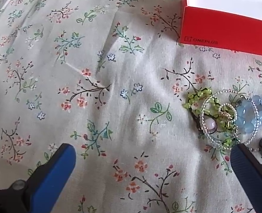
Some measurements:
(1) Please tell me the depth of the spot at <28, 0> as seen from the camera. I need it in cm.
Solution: Roughly 31.4cm.
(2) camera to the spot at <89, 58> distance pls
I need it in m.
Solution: Estimated at 0.205m.
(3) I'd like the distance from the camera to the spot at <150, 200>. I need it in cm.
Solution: It's roughly 14.5cm from the lens.
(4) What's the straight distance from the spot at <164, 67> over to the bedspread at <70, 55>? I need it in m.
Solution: ~0.114m
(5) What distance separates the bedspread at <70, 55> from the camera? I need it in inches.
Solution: Roughly 8.3in from the viewpoint.
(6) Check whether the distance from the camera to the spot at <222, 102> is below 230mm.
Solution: Yes.
